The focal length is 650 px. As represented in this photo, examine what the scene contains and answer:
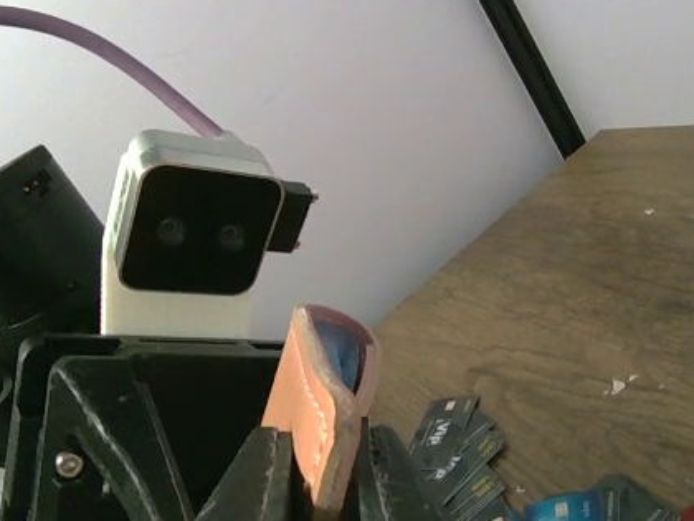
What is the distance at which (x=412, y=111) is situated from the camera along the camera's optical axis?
0.877 meters

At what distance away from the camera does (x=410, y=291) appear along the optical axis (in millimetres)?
917

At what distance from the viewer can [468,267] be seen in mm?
813

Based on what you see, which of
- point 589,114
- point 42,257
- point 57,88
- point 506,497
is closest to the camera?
point 42,257

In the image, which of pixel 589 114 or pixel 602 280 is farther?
pixel 589 114

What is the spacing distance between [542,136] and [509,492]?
2.029 ft

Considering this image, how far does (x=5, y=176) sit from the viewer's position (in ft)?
0.744

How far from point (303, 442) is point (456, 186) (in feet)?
2.829

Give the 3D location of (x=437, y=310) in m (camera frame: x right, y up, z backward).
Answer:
(0.106, -0.058, -0.774)

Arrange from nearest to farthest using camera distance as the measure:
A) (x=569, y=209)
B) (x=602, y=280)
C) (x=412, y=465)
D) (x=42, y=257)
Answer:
(x=412, y=465)
(x=42, y=257)
(x=602, y=280)
(x=569, y=209)

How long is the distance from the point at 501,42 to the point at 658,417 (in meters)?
0.611

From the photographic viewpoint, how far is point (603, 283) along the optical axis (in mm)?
635

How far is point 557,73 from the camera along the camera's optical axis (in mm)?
917

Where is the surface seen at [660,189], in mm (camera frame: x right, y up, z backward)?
(340, 78, -715)

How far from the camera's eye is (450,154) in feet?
2.987

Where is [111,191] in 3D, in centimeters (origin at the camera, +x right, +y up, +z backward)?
(-27.4, 8.1, -73.1)

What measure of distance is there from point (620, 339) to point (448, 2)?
1.751 feet

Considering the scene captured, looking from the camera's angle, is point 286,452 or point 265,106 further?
point 265,106

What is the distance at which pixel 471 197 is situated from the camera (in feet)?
3.063

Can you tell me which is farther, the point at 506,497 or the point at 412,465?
the point at 506,497

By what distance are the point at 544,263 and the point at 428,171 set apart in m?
0.242

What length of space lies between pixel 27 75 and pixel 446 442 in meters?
0.577

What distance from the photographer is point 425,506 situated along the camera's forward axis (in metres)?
0.070
